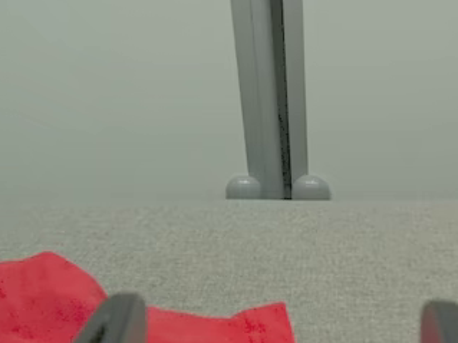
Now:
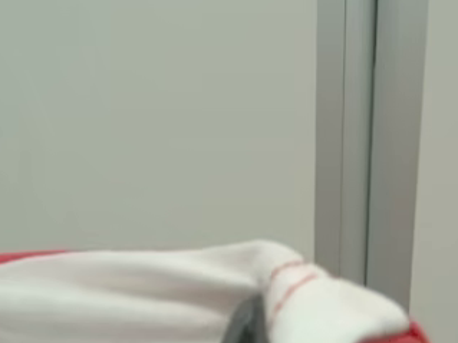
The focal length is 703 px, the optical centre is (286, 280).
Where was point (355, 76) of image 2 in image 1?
out of view
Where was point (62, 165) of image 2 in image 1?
out of view
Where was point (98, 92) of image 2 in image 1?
out of view
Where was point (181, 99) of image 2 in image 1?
out of view
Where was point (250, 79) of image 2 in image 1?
out of view
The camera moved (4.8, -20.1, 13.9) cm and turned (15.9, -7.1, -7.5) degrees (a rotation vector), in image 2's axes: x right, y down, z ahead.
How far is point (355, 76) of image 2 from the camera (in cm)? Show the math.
Same point in image 1: out of view, so can't triangulate
Estimated depth ≈ 47.9 cm
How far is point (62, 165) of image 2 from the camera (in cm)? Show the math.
Same point in image 1: out of view, so can't triangulate
Estimated depth ≈ 55.7 cm
